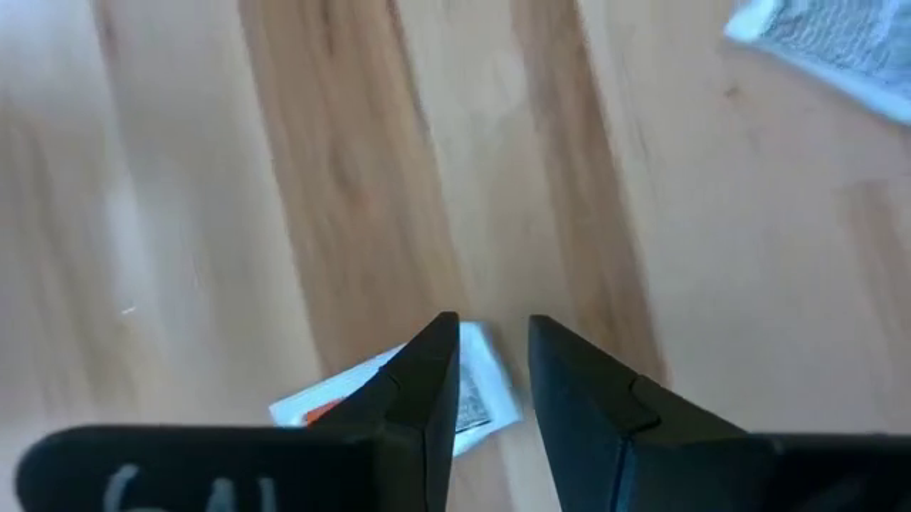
To center the thin white packet seen at 843,37 on the tool axis, the gripper moves 7.9 centimetres right and 6.8 centimetres up.
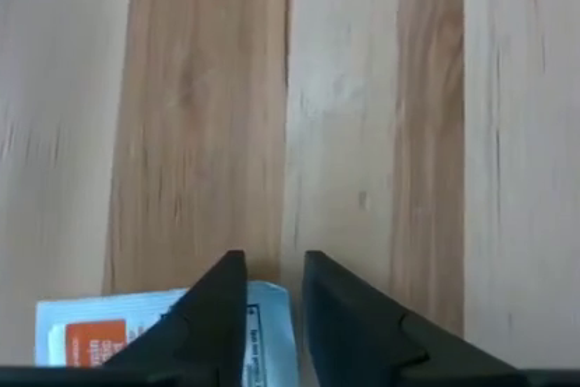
To center the thin white packet seen at 85,327 on the tool axis, the gripper moves 4.3 centimetres left and 0.3 centimetres down.
